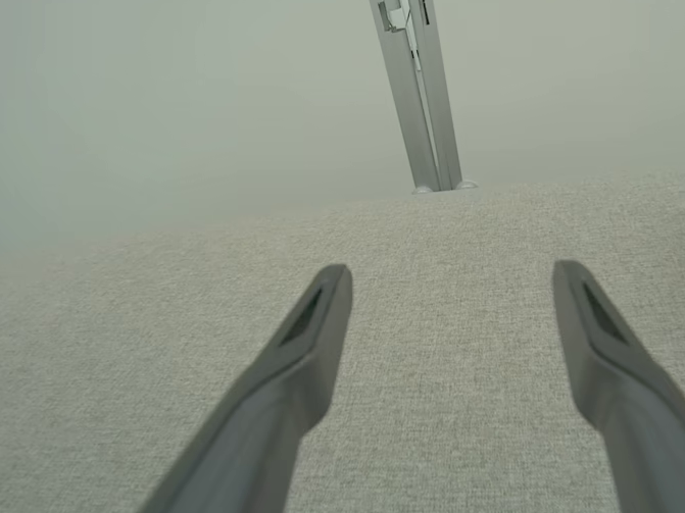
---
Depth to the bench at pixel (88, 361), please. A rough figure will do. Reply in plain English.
The camera sees the bench at pixel (88, 361) at a depth of 354 millimetres.
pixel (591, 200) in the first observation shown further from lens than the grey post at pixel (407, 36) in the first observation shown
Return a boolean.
False
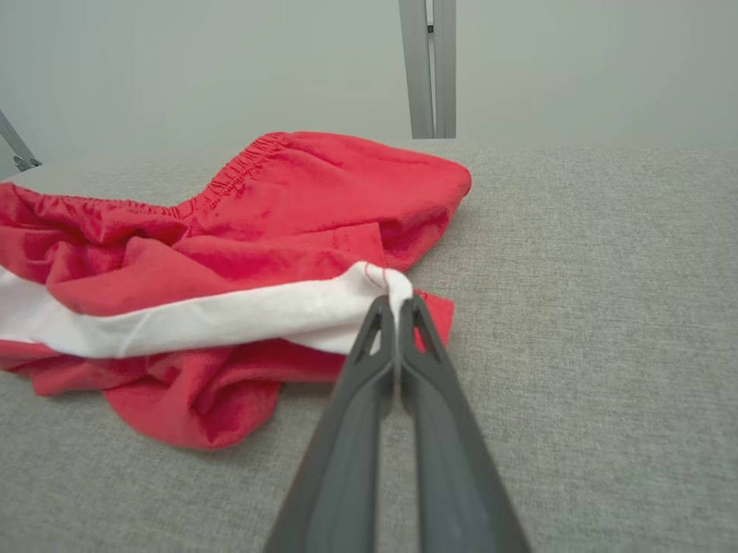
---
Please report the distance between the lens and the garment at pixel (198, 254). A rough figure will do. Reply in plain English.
As far as I can tell, the garment at pixel (198, 254) is 152 millimetres from the camera.
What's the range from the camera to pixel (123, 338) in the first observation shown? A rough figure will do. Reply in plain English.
The z-distance from the camera to pixel (123, 338) in the first observation shown is 365 millimetres.
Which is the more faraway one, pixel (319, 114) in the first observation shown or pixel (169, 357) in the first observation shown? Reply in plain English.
Of the pair pixel (319, 114) in the first observation shown and pixel (169, 357) in the first observation shown, the one farther out is pixel (319, 114) in the first observation shown.
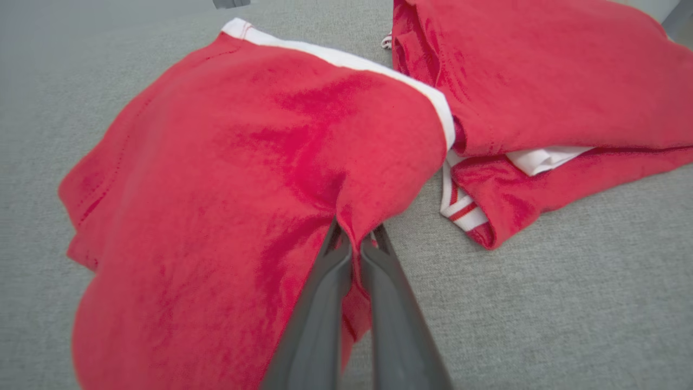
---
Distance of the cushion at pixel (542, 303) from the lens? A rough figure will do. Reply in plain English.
The z-distance from the camera to the cushion at pixel (542, 303) is 126 millimetres.
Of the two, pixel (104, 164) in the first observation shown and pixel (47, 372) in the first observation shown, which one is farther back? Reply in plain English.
Between pixel (47, 372) in the first observation shown and pixel (104, 164) in the first observation shown, the one that lies farther from the camera is pixel (104, 164) in the first observation shown.
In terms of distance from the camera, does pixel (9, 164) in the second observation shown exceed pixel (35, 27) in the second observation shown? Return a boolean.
True
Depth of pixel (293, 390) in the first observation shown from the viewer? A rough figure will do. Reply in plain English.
Pixel (293, 390) in the first observation shown is at a depth of 85 millimetres.
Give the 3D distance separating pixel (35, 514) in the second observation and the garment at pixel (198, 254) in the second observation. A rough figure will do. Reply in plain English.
The actual distance between pixel (35, 514) in the second observation and the garment at pixel (198, 254) in the second observation is close to 117 millimetres.
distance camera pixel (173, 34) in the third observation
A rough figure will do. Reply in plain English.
In camera coordinates, pixel (173, 34) in the third observation has a depth of 252 millimetres.
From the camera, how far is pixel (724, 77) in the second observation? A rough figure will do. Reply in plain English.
The range from the camera to pixel (724, 77) in the second observation is 461 millimetres.
